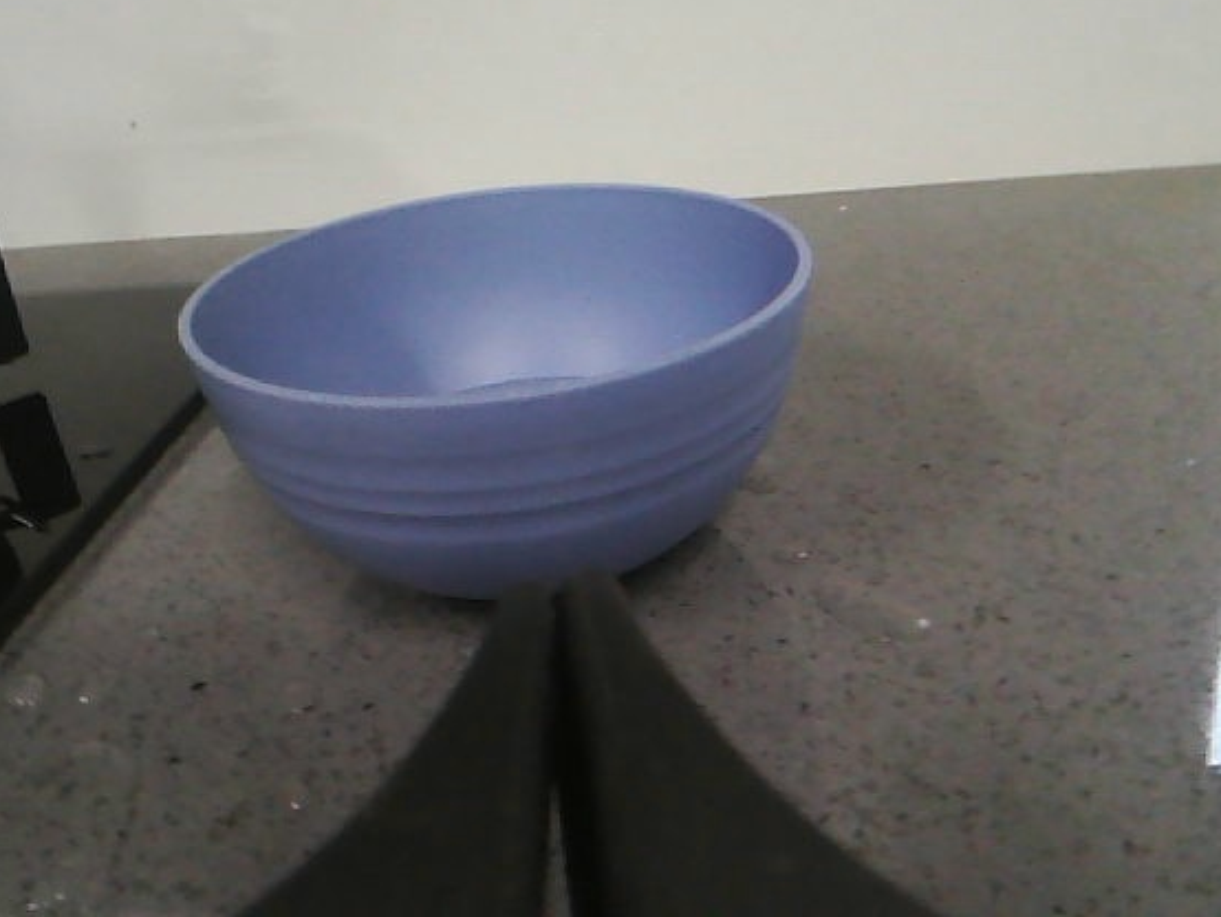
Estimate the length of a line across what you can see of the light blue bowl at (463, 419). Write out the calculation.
Actual span ≈ 12.0 cm
Edge pixels: (232, 441), (799, 333)
Apparent span = √((799 - 232)² + (441 - 333)²) = 577 px
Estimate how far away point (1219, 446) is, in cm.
29.5
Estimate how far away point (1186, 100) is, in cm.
54.7
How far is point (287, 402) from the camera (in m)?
0.203
